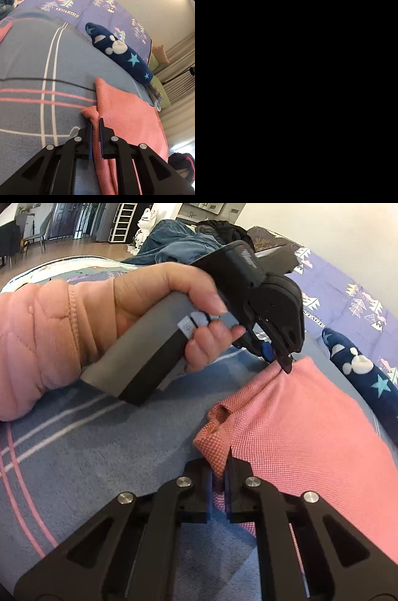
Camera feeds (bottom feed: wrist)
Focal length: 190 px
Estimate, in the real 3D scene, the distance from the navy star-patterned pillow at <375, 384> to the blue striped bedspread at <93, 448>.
51.6 centimetres.

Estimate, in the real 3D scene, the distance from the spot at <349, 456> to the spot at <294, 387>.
10.4 centimetres.

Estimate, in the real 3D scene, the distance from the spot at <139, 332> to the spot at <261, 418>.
10.9 centimetres.

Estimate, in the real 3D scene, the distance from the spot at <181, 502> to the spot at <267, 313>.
13.2 centimetres.

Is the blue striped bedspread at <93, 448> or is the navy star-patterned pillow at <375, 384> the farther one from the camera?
The navy star-patterned pillow.

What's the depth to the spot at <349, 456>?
15.2 centimetres.

